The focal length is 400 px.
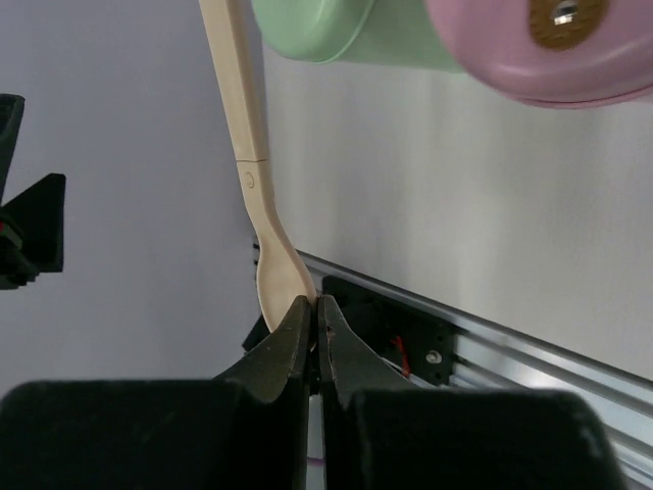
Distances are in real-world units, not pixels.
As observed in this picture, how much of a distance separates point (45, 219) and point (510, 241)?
36.5 centimetres

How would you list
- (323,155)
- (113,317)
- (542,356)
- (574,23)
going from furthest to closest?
(113,317)
(323,155)
(542,356)
(574,23)

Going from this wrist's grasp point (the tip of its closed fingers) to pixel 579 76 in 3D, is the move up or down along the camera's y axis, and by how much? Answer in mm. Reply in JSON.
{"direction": "up", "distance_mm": 67}

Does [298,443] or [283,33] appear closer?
[298,443]

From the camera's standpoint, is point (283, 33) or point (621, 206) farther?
point (621, 206)

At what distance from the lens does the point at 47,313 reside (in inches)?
20.70

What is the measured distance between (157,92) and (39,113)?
0.474 ft

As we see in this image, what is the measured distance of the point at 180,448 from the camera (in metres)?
0.031

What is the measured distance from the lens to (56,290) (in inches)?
20.74

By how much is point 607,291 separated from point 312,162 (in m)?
0.342

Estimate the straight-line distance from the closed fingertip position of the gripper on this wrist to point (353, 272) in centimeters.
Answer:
33.5

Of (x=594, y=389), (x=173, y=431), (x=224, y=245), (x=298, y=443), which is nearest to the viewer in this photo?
(x=173, y=431)

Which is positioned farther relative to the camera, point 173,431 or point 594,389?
point 594,389

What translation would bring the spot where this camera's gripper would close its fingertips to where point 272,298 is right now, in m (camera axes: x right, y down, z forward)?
(-0.016, -0.001, 0.001)

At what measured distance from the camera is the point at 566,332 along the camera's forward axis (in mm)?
288

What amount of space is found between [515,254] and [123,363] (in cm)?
56.3

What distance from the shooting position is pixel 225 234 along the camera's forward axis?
653 millimetres

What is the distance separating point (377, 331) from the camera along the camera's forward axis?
0.418 metres

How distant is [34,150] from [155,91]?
168 mm

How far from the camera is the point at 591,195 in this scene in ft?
0.846

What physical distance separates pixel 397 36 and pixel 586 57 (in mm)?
138

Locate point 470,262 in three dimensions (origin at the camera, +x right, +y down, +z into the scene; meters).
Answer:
(0.125, 0.013, 0.345)

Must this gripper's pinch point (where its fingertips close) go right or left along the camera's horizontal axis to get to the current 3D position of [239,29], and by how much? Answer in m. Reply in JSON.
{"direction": "left", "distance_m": 0.020}

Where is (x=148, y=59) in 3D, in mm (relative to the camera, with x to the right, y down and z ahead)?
(-240, -255, 534)

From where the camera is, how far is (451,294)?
36.8cm

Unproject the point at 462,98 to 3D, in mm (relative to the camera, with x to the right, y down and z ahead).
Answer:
(109, -120, 318)

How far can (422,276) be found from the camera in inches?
15.46
